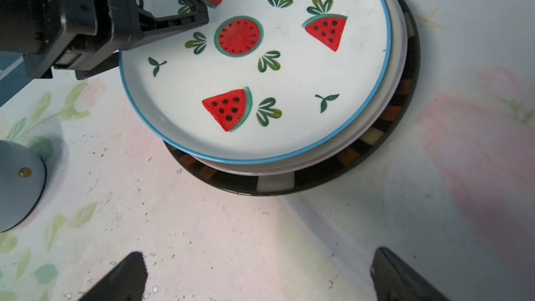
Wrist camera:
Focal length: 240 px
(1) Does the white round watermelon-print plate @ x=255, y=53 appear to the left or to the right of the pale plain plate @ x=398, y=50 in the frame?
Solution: left
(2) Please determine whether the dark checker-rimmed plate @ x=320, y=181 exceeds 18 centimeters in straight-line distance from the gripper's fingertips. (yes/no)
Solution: no
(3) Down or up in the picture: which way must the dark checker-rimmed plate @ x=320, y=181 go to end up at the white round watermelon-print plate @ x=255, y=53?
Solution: up
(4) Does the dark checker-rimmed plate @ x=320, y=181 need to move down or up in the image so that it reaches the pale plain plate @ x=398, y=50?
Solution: up
